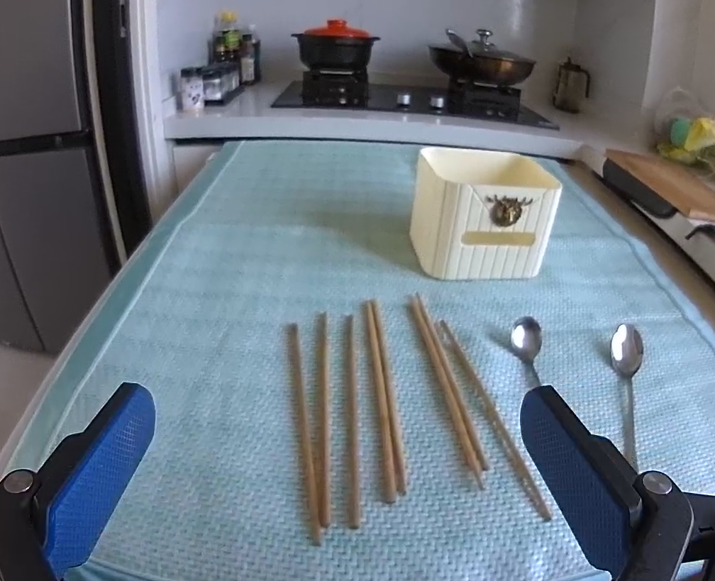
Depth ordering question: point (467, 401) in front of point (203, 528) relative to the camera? no
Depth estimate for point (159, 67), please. 84.1 cm
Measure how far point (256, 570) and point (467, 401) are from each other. 22.0 cm
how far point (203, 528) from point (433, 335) 27.7 cm
